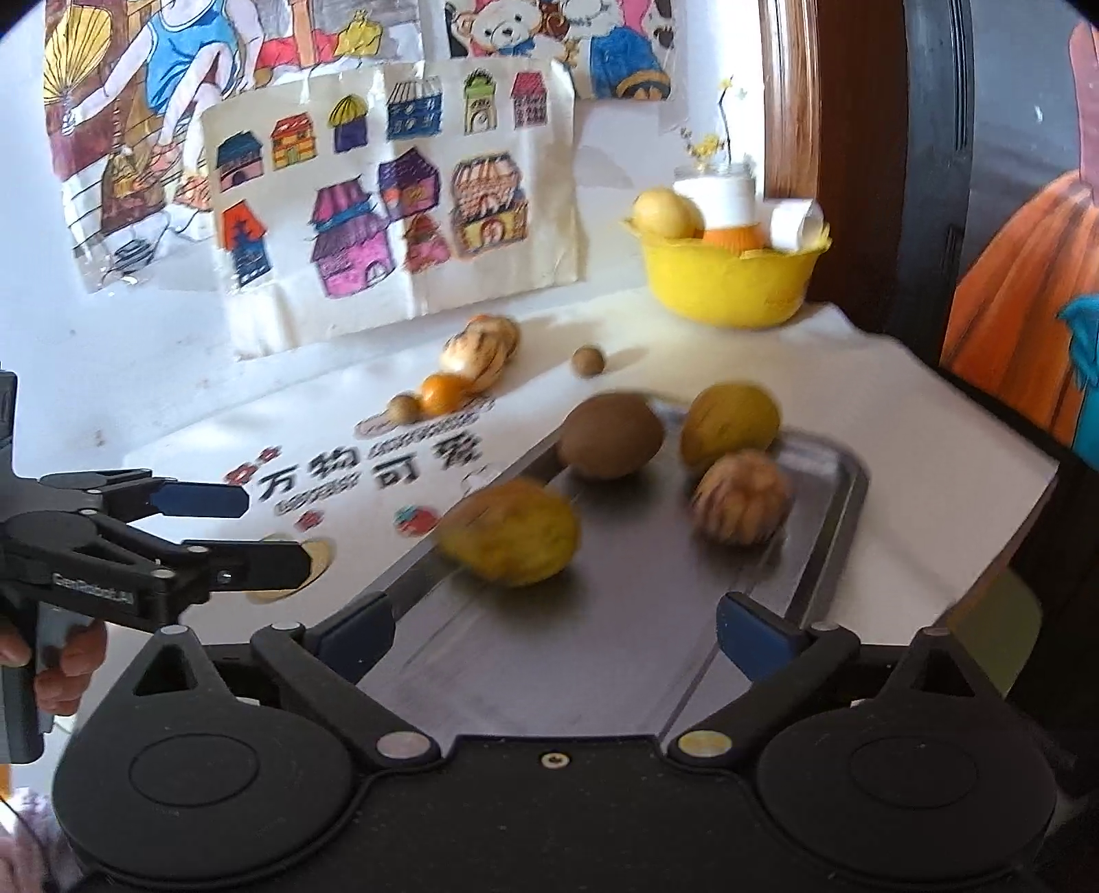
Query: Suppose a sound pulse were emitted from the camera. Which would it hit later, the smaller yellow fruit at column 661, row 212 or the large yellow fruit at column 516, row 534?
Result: The smaller yellow fruit
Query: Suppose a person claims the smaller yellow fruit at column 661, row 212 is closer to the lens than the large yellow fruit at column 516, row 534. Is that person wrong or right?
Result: Wrong
